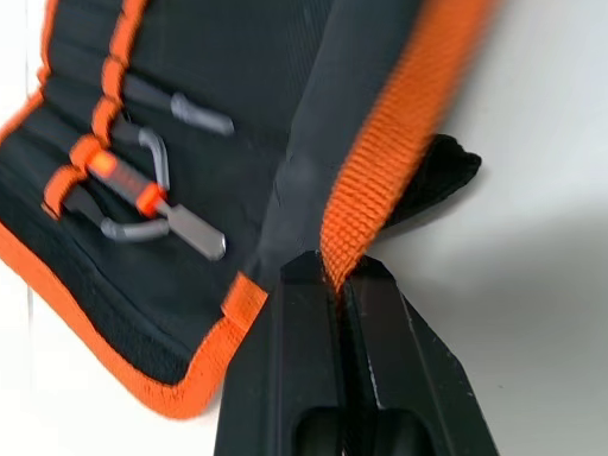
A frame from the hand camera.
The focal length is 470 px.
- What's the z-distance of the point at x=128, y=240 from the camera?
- Approximately 15.7 cm.
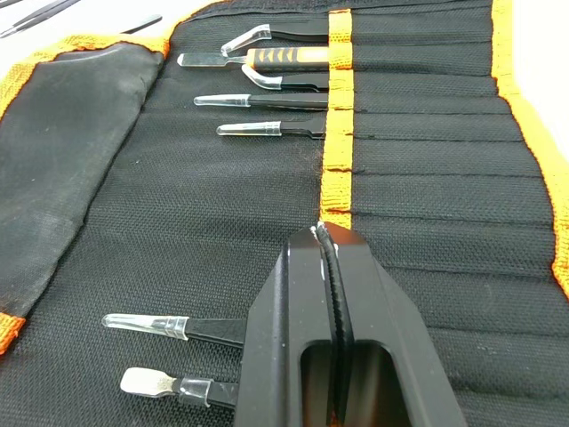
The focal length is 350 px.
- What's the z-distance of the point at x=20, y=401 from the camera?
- Approximately 9.3 cm.
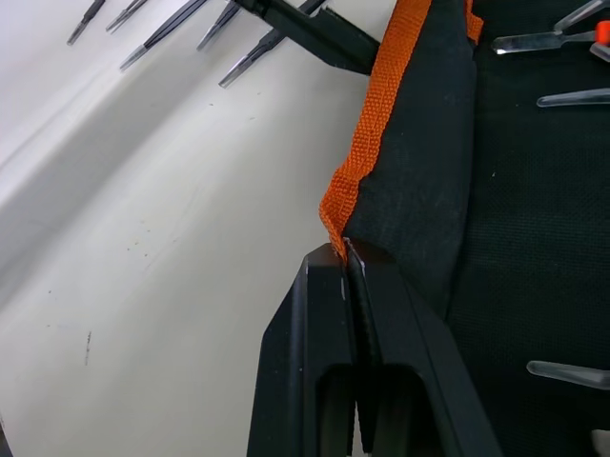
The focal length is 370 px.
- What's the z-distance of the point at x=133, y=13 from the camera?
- Approximately 33.3 cm.
